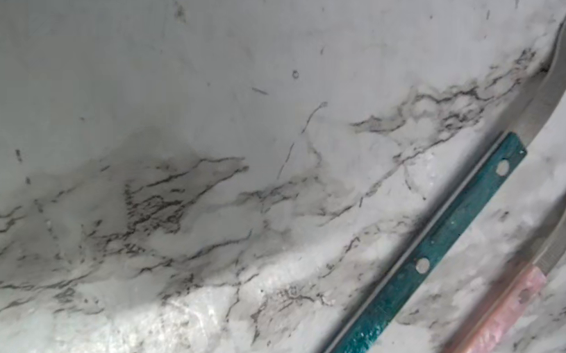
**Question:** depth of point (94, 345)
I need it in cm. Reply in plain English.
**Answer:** Depth: 14 cm.

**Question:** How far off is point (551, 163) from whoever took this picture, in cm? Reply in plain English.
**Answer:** Looks like 20 cm.

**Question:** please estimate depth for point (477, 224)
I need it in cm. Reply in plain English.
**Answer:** 19 cm from the camera.

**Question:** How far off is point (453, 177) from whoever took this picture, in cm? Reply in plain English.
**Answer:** The depth is 18 cm.

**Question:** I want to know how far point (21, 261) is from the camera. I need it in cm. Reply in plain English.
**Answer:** Point (21, 261) sits about 13 cm away.

